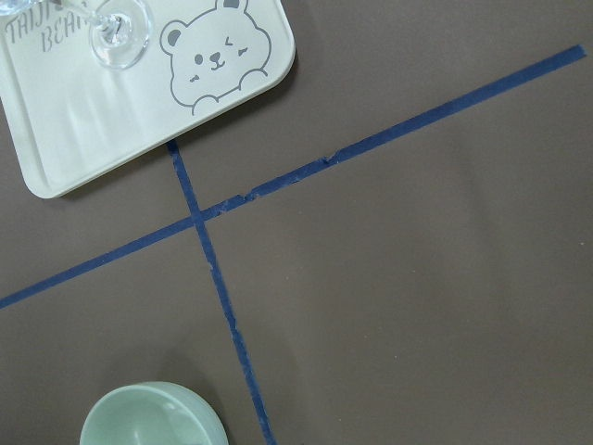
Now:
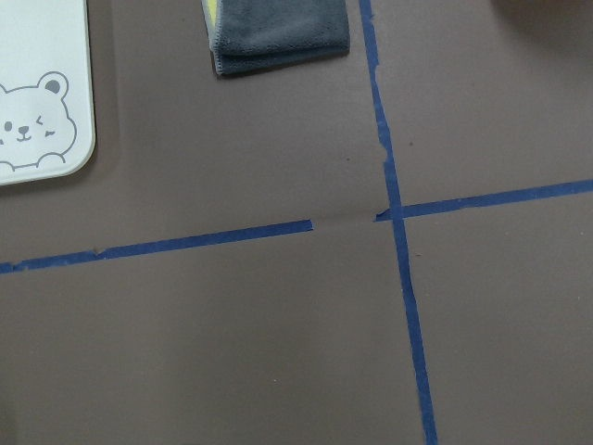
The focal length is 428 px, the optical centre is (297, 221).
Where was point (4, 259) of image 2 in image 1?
[233, 192]
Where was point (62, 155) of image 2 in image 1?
[262, 68]
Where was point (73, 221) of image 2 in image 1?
[293, 133]
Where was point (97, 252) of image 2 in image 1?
[328, 158]
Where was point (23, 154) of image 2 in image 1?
[222, 81]
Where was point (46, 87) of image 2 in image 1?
[225, 5]
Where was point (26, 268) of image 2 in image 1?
[257, 195]
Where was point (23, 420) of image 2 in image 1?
[298, 346]
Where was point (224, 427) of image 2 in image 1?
[531, 311]
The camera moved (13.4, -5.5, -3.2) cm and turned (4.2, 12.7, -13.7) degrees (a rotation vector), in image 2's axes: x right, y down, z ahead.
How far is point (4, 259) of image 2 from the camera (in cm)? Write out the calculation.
Same point in image 1: (233, 192)
Lens distortion: small
Without the rotation = (233, 192) rotated by (-4.2, -12.7, 13.7) degrees = (138, 196)
Shift in x = 138 - 4 = 134 px
Pixels from centre = 138 - 297 = -159 px
Depth = (focal length * move right - pixels from centre * move ahead) / shift = (428 * 13.4 - (-159) * (-3.2)) / 134 = (5735.2 - 508.8) / 134 = 5226.4 / 134 = 39.0 cm
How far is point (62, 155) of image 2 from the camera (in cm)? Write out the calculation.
Same point in image 1: (262, 68)
Lens distortion: small
Without the rotation = (262, 68) rotated by (-4.2, -12.7, 13.7) degrees = (201, 83)
Shift in x = 201 - 62 = 139 px
Pixels from centre = 201 - 297 = -96 px
Depth = (focal length * move right - pixels from centre * move ahead) / shift = (428 * 13.4 - (-96) * (-3.2)) / 139 = (5735.2 - 307.2) / 139 = 5428 / 139 = 39.1 cm
